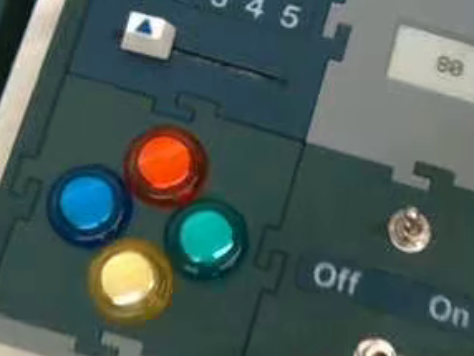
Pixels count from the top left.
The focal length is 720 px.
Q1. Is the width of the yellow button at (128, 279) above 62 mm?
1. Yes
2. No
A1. 2

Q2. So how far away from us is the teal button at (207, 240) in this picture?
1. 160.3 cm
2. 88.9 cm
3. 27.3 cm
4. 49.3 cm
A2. 3

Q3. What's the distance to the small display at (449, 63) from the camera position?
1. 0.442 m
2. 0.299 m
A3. 2

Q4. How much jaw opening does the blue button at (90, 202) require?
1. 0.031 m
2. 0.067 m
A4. 1

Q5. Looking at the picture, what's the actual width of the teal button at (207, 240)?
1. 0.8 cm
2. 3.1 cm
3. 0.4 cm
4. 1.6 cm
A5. 2

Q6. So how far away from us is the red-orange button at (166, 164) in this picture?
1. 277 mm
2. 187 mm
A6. 1

